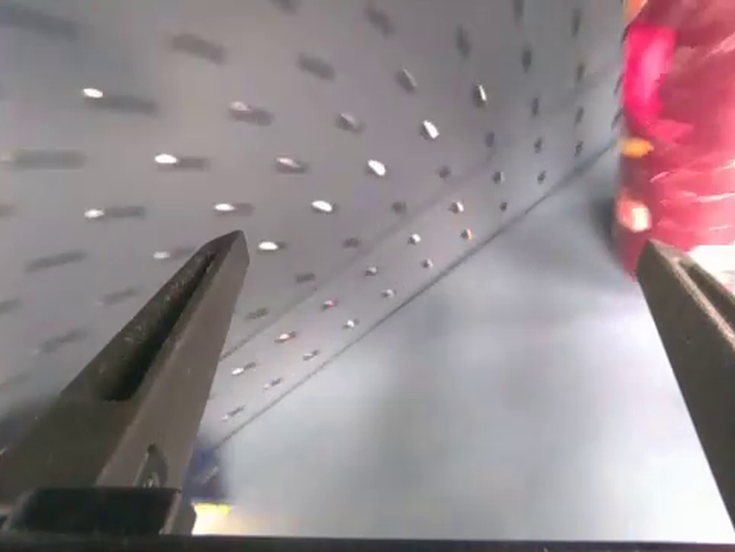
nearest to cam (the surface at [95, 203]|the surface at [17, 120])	The surface at [17, 120].
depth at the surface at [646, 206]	0.18 meters.
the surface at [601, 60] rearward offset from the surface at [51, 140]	0.08 meters.
